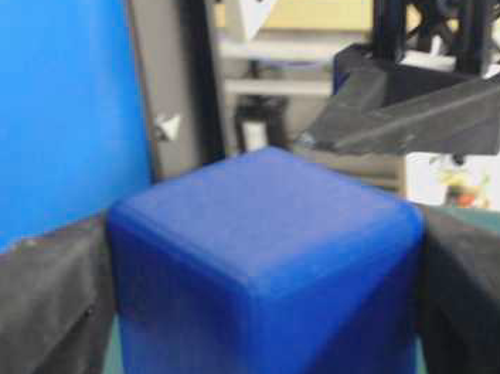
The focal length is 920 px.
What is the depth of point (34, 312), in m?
0.115
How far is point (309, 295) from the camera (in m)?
0.130
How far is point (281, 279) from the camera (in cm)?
12.7
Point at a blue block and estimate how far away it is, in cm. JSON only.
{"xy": [265, 267], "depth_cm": 12.8}
